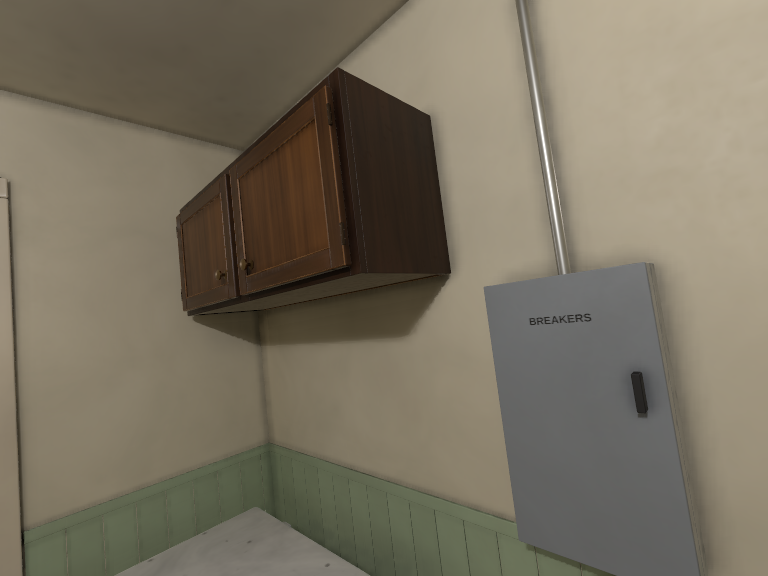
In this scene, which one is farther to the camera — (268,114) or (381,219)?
(268,114)

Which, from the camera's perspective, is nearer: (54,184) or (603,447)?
(603,447)

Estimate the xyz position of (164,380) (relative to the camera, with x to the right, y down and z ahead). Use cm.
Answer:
(-81.7, 34.4, 133.9)

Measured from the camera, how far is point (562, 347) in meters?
0.65

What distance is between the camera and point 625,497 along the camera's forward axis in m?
0.59

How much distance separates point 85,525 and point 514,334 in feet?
4.68

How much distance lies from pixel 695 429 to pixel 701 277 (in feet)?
0.82

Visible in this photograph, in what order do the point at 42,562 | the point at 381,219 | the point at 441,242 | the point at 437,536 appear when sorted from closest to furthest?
the point at 381,219 → the point at 441,242 → the point at 437,536 → the point at 42,562

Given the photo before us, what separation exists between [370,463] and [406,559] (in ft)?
0.89

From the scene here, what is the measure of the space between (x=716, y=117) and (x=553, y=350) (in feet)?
1.47

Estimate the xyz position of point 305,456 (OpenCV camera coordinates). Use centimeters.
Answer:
(-30.1, 64.7, 138.0)

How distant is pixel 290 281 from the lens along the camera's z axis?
2.732 feet

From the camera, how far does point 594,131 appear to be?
0.68m

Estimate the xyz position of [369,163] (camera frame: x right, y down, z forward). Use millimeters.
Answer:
(-30, -259, 748)

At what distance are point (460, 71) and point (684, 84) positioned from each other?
1.521 ft

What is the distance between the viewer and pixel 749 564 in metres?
0.55

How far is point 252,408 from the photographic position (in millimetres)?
1558

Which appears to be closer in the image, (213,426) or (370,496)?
(370,496)

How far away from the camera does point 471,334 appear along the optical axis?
876mm

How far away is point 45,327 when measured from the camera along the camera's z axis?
1.13 metres

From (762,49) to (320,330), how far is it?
1.22 m

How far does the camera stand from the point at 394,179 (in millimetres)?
799

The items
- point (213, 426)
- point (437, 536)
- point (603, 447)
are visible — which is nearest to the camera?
point (603, 447)
